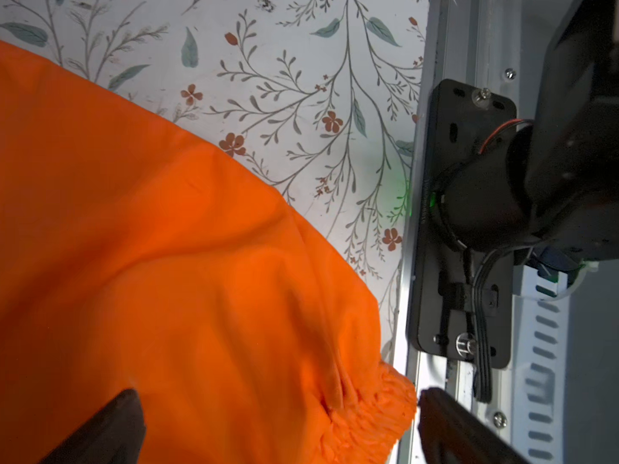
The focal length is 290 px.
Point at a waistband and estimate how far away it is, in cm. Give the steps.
Location: (368, 410)
Edge pixels: (331, 423), (387, 456)
Span in the image = sqrt((387 - 331)**2 + (456 - 423)**2) = 65 px
Physical span ~ 3.4 cm
Depth = focal length * physical span / span in the image = 290 * 3.4 / 65 = 15.2 cm
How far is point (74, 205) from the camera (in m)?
0.171
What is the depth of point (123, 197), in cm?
17.2
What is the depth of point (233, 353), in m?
0.160
